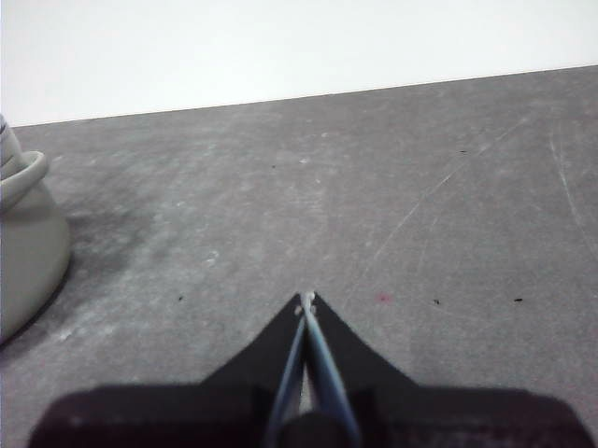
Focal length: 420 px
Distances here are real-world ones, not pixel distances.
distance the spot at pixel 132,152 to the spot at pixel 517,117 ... 21.3 inches.
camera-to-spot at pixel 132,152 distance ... 25.2 inches.
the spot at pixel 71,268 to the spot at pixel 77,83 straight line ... 22.1 inches.
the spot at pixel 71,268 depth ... 15.6 inches.
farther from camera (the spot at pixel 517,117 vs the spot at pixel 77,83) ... The spot at pixel 77,83.
